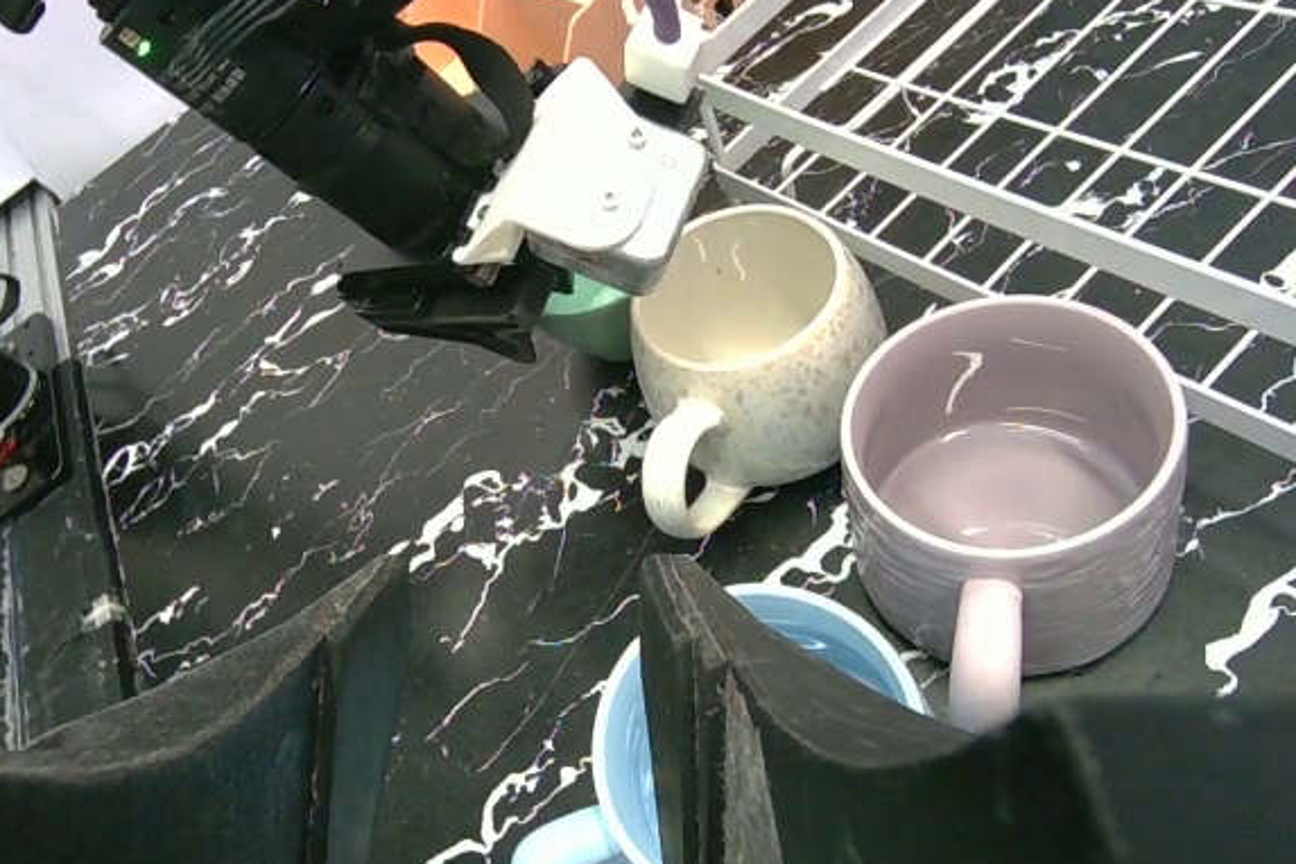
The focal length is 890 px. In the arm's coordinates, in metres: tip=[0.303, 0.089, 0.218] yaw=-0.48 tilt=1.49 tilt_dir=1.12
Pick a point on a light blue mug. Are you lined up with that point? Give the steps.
Light blue mug: pixel (589, 858)
Spot straight below the gripper: (765, 826)
Offset right in the image ≈ -0.038 m
Offset up in the image ≈ -0.020 m
Image right, in the arm's axes = (cos(yaw), sin(yaw)) = (cos(-0.48), sin(-0.48)) = (0.887, -0.462)
Image up, in the arm's axes = (-sin(yaw), cos(yaw)) = (0.462, 0.887)
Move = offset right × image right + offset up × image up = -0.038 × (0.887, -0.462) + (-0.020) × (0.462, 0.887) = (-0.043, 0.000) m
Target = tip + move = (0.303, 0.089) + (-0.043, 0.000) = (0.260, 0.089) m
Length of the move = √((-0.043)² + 0.000²) = 0.043 m
Lined up (within 0.02 m)? 0.043 ≥ 0.02, so no
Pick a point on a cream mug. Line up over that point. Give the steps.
Cream mug: pixel (761, 324)
Spot straight below the gripper: (765, 826)
Offset right in the image ≈ 0.034 m
Offset up in the image ≈ 0.175 m
Image right, in the arm's axes = (cos(yaw), sin(yaw)) = (cos(-0.48), sin(-0.48)) = (0.887, -0.462)
Image up, in the arm's axes = (-sin(yaw), cos(yaw)) = (0.462, 0.887)
Move = offset right × image right + offset up × image up = 0.034 × (0.887, -0.462) + 0.175 × (0.462, 0.887) = (0.111, 0.140) m
Target = tip + move = (0.303, 0.089) + (0.111, 0.140) = (0.414, 0.229) m
Length of the move = √(0.111² + 0.140²) = 0.179 m
Lined up already (within 0.02 m)? 0.179 ≥ 0.02, so no
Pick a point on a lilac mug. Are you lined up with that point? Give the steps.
Lilac mug: pixel (1012, 433)
Spot straight below the gripper: (765, 826)
Offset right in the image ≈ 0.114 m
Offset up in the image ≈ 0.124 m
Image right, in the arm's axes = (cos(yaw), sin(yaw)) = (cos(-0.48), sin(-0.48)) = (0.887, -0.462)
Image up, in the arm's axes = (-sin(yaw), cos(yaw)) = (0.462, 0.887)
Move = offset right × image right + offset up × image up = 0.114 × (0.887, -0.462) + 0.124 × (0.462, 0.887) = (0.158, 0.057) m
Target = tip + move = (0.303, 0.089) + (0.158, 0.057) = (0.461, 0.146) m
Length of the move = √(0.158² + 0.057²) = 0.168 m
Lined up (within 0.02 m)? 0.168 ≥ 0.02, so no
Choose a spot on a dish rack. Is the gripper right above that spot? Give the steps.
Dish rack: pixel (982, 134)
Spot straight below the gripper: (765, 826)
Offset right in the image ≈ 0.149 m
Offset up in the image ≈ 0.294 m
Image right, in the arm's axes = (cos(yaw), sin(yaw)) = (cos(-0.48), sin(-0.48)) = (0.887, -0.462)
Image up, in the arm's axes = (-sin(yaw), cos(yaw)) = (0.462, 0.887)
Move = offset right × image right + offset up × image up = 0.149 × (0.887, -0.462) + 0.294 × (0.462, 0.887) = (0.268, 0.192) m
Target = tip + move = (0.303, 0.089) + (0.268, 0.192) = (0.571, 0.281) m
Length of the move = √(0.268² + 0.192²) = 0.330 m
Lined up (within 0.02 m)? 0.330 ≥ 0.02, so no
